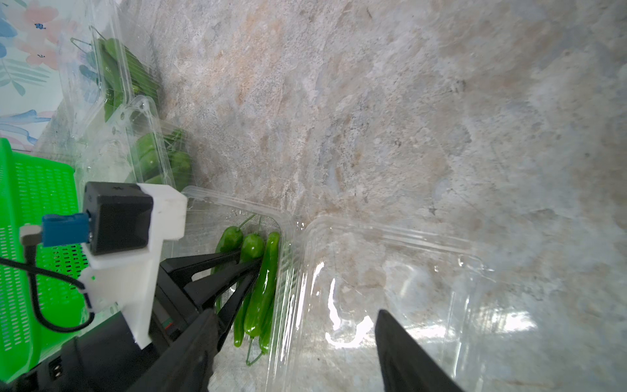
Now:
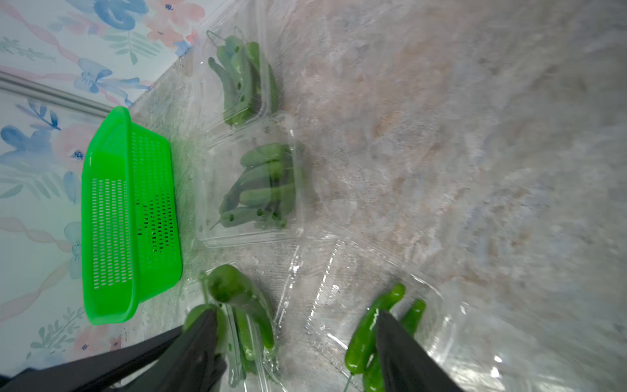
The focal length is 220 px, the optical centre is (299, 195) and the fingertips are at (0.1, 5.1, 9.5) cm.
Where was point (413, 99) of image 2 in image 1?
[261, 61]
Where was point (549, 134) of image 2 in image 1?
[357, 61]
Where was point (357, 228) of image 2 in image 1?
[241, 196]
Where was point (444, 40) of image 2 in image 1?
[273, 1]
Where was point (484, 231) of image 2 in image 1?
[331, 162]
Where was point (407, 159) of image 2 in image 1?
[266, 116]
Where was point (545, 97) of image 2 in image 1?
[349, 30]
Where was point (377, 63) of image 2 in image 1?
[229, 36]
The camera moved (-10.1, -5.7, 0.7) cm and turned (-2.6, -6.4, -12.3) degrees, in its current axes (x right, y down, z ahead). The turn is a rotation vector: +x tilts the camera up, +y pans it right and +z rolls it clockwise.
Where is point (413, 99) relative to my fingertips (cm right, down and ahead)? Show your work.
Same point in image 1: (261, 61)
Lens distortion: small
Corrected for the turn = (261, 61) rotated by (2.6, 6.4, 12.3) degrees = (316, 45)
Shift in x = 316 - 413 = -97 px
Pixels from centre = 316 - 299 = 17 px
Depth = (focal length · move right - pixels from centre · move ahead) / shift = (220 · (-10.1) - 17 · 0.7) / (-97) = (-2222 - 11.9) / (-97) = -2233.9 / (-97) = 23.0 cm
Right of the camera ≈ 11.9 cm
Down from the camera ≈ -9.4 cm
From the fingertips = (right, down, depth) - fingertips = (11.9, -9.4, 23.0) - (0.1, 5.1, 9.5) = (11.8, -14.5, 13.5) cm
Between the fingers? no
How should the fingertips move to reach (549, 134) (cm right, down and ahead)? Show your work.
Same point in image 1: (357, 61)
Lens distortion: small
Corrected for the turn = (357, 61) rotated by (2.6, 6.4, 12.3) degrees = (417, 60)
Shift in x = 417 - 549 = -132 px
Pixels from centre = 417 - 299 = 118 px
Depth = (focal length · move right - pixels from centre · move ahead) / shift = (220 · (-10.1) - 118 · 0.7) / (-132) = (-2222 - 82.6) / (-132) = -2304.6 / (-132) = 17.5 cm
Right of the camera ≈ 20.0 cm
Down from the camera ≈ -4.5 cm
From the fingertips = (right, down, depth) - fingertips = (20.0, -4.5, 17.5) - (0.1, 5.1, 9.5) = (19.9, -9.6, 8.0) cm
Between the fingers? no
